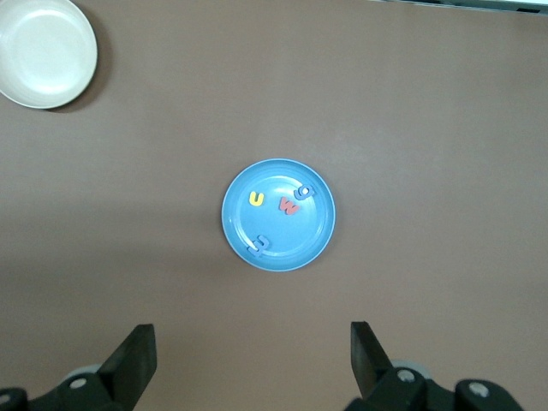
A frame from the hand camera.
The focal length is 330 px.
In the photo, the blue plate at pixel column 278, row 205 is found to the right of the gripper.
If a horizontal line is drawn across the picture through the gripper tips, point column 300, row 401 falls below it.
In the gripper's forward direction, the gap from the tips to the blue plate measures 43.6 cm.
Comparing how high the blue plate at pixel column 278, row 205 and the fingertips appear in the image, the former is higher.
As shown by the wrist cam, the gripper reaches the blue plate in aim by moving up.
